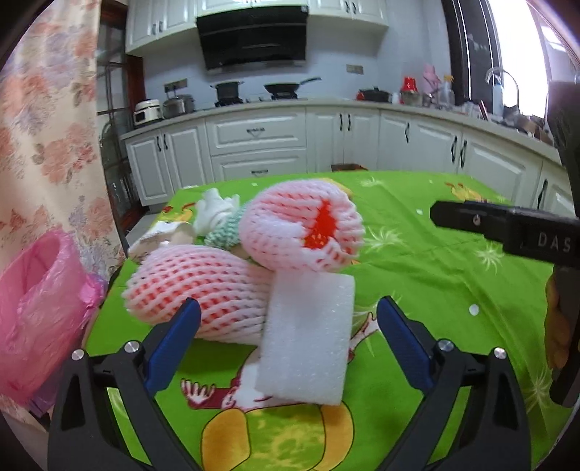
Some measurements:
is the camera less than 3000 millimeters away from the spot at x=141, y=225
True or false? True.
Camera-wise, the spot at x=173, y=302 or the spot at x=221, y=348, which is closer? spot at x=173, y=302
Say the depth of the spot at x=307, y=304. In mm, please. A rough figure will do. 129
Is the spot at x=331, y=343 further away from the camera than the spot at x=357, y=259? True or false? False.
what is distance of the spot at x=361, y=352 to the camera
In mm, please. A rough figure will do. 147
